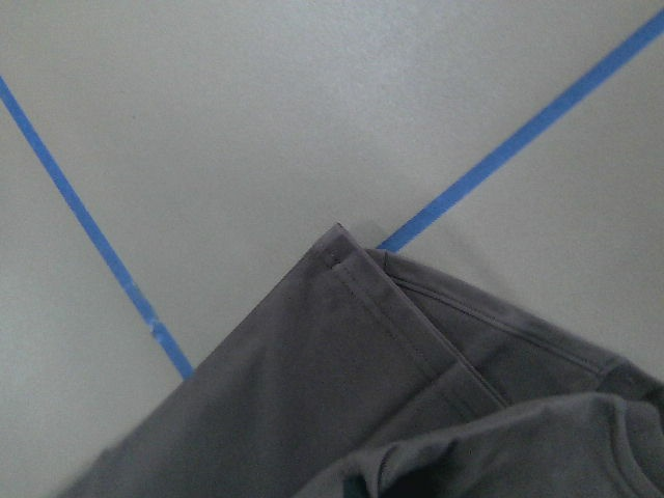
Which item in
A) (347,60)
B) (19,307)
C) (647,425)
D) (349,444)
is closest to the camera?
(647,425)

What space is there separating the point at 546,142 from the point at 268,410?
0.749 ft

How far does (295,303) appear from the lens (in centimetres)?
29.9

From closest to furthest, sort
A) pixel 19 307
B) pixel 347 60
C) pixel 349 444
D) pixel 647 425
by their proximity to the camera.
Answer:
pixel 647 425, pixel 349 444, pixel 347 60, pixel 19 307

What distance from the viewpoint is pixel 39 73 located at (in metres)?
0.368

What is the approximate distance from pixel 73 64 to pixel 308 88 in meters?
0.190

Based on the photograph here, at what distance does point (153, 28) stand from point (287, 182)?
15.7 cm

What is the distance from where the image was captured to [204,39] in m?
0.332

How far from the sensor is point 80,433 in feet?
1.098

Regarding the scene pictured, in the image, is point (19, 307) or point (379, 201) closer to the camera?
point (379, 201)

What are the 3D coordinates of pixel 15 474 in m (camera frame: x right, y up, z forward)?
(-0.231, -0.165, 0.346)

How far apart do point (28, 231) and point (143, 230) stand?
0.102m

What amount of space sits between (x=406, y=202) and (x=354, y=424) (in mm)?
135

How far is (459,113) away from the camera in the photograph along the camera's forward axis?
283 mm

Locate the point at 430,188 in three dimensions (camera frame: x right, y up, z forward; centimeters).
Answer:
(5.7, 3.5, 28.4)

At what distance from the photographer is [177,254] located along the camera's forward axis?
1.066 feet

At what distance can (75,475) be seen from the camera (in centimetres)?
33.3

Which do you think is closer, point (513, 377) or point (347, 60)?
point (513, 377)

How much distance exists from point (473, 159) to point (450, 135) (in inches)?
0.78

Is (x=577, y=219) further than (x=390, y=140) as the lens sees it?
No

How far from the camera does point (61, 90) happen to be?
362 mm

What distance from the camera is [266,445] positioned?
29.8 cm

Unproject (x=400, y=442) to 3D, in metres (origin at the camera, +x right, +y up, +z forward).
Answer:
(0.038, -0.110, 0.271)
